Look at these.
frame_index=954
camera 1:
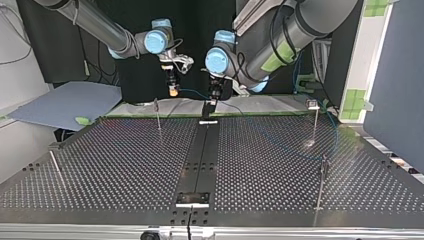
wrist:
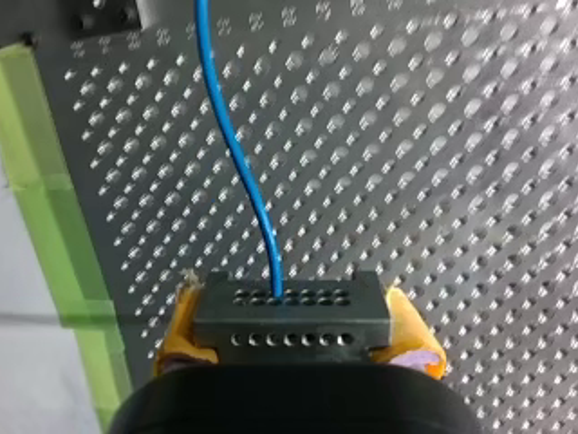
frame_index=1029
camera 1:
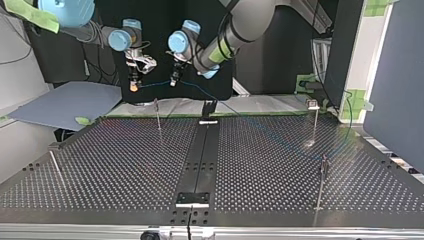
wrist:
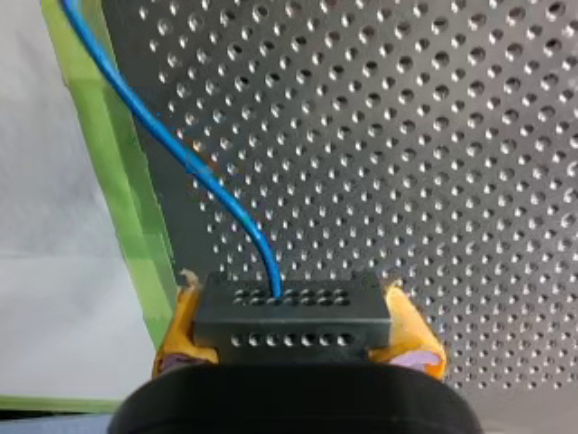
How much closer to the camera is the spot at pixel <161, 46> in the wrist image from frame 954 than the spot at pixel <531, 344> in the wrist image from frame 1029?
95 mm.

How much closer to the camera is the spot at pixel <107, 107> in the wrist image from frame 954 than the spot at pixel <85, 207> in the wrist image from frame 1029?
63 mm.

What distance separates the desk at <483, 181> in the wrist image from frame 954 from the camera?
332 mm.

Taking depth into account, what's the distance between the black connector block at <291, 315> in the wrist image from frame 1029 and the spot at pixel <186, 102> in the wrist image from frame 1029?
274 mm.

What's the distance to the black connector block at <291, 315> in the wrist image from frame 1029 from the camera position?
112 mm.

